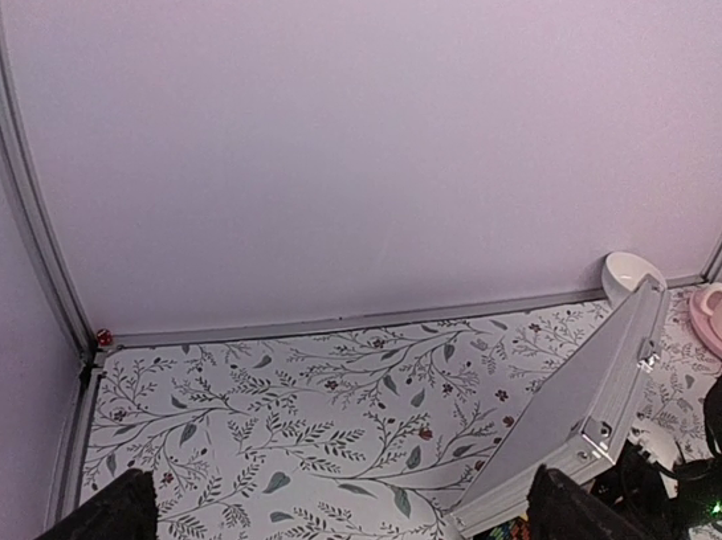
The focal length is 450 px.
Distance of the grey lid seen at column 574, row 424 from the gripper fingertips? Report lengths in metres.
Answer:
0.212
